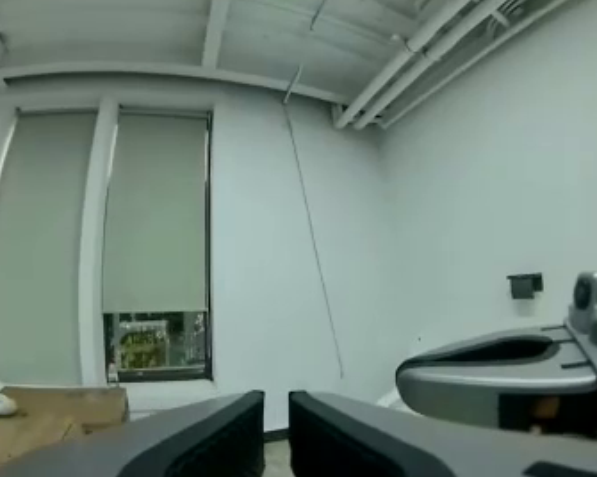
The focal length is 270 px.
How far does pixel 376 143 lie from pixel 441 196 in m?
0.905

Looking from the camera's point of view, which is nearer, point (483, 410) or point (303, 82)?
point (483, 410)

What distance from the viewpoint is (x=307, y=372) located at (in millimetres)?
1764

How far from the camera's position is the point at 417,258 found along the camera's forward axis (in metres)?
2.055

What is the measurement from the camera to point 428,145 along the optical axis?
6.590 feet

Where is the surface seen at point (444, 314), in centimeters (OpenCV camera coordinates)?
(105.1, 52.0, 177.6)

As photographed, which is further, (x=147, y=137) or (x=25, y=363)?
(x=147, y=137)

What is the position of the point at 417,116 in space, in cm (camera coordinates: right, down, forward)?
(99.7, -101.8, 210.2)

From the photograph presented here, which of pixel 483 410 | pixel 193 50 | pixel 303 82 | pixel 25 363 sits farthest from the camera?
pixel 303 82

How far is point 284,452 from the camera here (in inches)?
54.75

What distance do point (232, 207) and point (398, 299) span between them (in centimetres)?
153.5

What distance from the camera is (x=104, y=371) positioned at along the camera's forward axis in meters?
1.335

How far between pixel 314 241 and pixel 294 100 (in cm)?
127.0

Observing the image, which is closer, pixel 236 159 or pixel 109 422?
pixel 109 422

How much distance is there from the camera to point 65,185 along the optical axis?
56.85 inches

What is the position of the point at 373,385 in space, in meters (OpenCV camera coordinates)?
(0.618, 1.154, 1.936)

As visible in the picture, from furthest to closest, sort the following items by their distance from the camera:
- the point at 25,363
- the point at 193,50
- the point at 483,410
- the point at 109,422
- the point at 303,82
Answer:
the point at 303,82 > the point at 193,50 > the point at 25,363 > the point at 109,422 > the point at 483,410

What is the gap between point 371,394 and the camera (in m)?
1.915

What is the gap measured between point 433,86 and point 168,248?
230.1cm

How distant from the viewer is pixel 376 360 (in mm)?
1993

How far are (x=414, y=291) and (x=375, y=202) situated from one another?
81.6 cm

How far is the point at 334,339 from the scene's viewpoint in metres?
1.896

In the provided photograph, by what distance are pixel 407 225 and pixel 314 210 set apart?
0.784 metres
